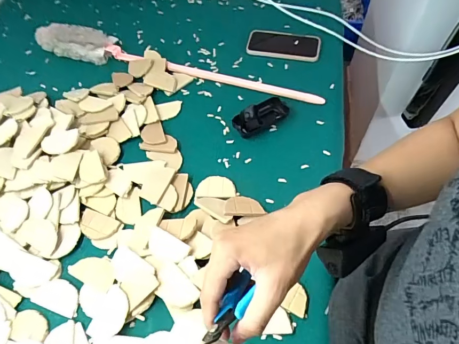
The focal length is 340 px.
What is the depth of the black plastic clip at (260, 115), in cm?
65.6
